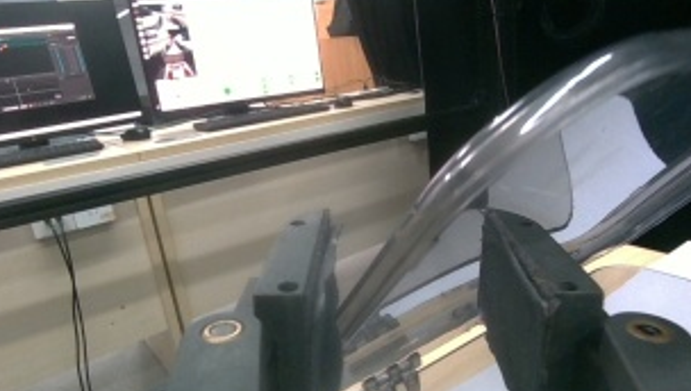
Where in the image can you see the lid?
(560, 119)

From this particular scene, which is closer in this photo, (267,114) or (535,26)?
(535,26)

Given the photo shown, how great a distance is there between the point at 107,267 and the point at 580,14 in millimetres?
1343

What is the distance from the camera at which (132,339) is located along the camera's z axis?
50.76 inches

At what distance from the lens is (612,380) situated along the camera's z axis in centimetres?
6.2

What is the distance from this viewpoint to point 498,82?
4.339 feet

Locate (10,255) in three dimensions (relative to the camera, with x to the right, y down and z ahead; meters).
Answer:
(-0.738, 0.134, 1.097)

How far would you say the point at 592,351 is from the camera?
69 mm

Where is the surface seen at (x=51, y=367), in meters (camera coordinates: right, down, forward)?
(-0.705, 0.412, 1.176)

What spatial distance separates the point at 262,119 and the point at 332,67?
2.276 ft

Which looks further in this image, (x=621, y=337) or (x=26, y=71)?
(x=26, y=71)

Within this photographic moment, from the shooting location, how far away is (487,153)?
98mm

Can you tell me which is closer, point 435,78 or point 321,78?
point 435,78

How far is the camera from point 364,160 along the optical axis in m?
1.63

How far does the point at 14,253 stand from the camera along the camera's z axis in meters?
1.10

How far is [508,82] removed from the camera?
1.31 metres

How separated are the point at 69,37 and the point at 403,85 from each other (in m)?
1.13
